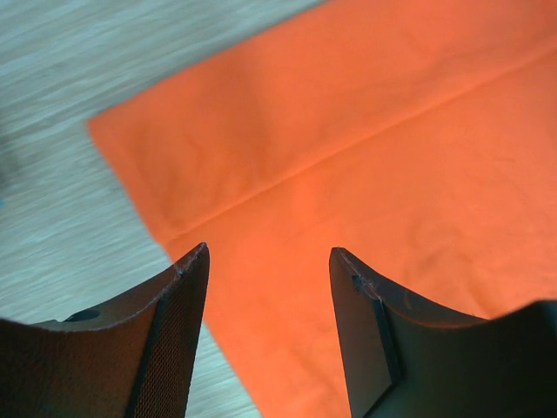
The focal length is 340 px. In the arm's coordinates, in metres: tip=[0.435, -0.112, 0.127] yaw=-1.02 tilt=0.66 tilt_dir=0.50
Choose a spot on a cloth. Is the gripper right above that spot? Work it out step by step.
Cloth: at (381, 130)
Spot straight below the gripper: (267, 203)
Offset right in the image ≈ 0.083 m
Offset up in the image ≈ 0.055 m
Image right, in the arm's axes = (cos(yaw), sin(yaw)) = (cos(-1.02), sin(-1.02)) = (0.523, -0.852)
Image up, in the arm's axes = (-sin(yaw), cos(yaw)) = (0.852, 0.523)
Move = offset right × image right + offset up × image up = 0.083 × (0.523, -0.852) + 0.055 × (0.852, 0.523) = (0.090, -0.042) m
Target = tip + move = (0.435, -0.112) + (0.090, -0.042) = (0.525, -0.154) m
Distance to move = √(0.090² + (-0.042)²) = 0.099 m
Lined up (within 0.02 m)? 0.099 ≥ 0.02, so no
